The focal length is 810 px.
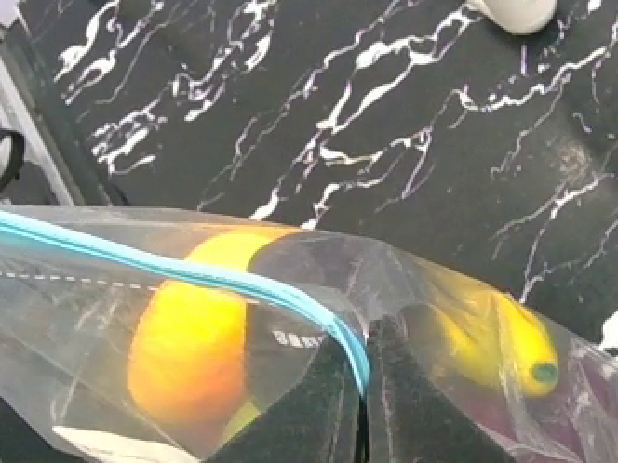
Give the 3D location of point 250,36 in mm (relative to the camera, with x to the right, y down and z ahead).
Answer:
(-38, -129, 538)

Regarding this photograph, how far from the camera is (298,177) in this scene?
0.470 metres

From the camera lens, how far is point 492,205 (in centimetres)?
39.3

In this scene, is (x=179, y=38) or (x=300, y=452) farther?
(x=179, y=38)

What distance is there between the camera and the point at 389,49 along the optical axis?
46.6 centimetres

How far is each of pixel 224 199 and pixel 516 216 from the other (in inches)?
7.42

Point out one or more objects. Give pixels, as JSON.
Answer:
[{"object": "yellow banana", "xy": [496, 337]}]

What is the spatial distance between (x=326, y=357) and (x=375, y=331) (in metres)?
0.016

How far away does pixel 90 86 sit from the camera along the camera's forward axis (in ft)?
2.030

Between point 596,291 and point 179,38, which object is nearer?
point 596,291

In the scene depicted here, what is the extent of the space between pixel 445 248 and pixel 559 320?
0.071 metres

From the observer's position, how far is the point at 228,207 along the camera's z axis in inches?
19.39

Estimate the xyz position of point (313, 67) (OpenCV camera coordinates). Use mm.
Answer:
(4, -100, 495)

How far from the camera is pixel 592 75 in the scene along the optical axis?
387mm

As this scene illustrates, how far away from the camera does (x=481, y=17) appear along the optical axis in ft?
1.434

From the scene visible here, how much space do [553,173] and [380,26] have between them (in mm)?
154

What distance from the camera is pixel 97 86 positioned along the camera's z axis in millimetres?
613

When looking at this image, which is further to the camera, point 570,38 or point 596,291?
point 570,38
